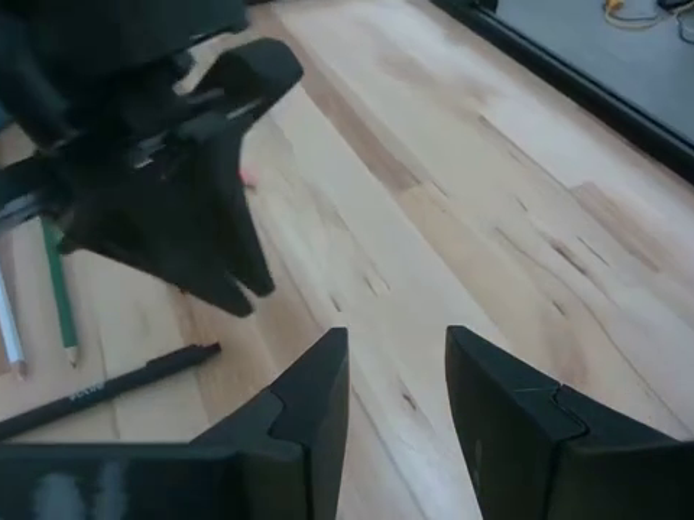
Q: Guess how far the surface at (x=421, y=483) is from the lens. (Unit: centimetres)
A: Approx. 23.2 cm
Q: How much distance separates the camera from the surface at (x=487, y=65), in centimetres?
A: Approx. 49.7 cm
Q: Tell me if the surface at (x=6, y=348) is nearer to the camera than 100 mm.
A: No
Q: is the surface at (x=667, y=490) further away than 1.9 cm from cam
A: Yes
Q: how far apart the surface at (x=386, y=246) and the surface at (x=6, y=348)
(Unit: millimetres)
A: Approx. 242 mm
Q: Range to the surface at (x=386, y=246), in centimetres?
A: Approx. 33.1 cm
